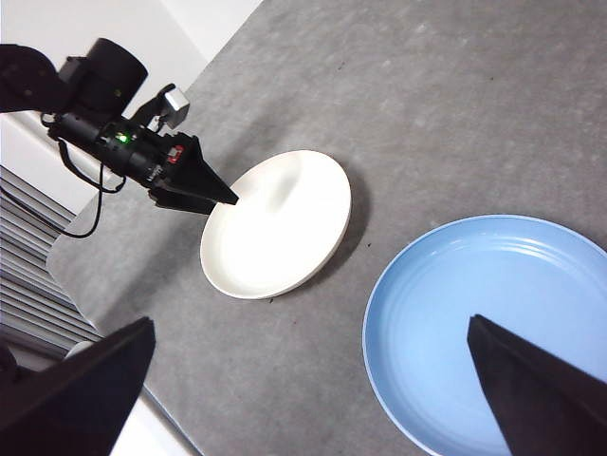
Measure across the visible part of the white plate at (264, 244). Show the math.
True size ≈ 19.5 cm
Edge pixels: (224, 293), (331, 158)
Size in pixels = √((331 - 224)² + (293 - 158)²) = 172 px
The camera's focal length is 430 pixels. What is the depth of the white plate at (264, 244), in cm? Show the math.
Depth = focal length × true size / size in pixels = 430 × 19.5 / 172 = 48.8 cm
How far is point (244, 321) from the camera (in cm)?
46.3
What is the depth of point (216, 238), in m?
0.525
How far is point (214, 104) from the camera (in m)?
0.743
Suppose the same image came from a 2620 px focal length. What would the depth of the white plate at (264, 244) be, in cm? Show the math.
Depth = focal length × true size / size in pixels = 2620 × 19.5 / 172 = 297.0 cm
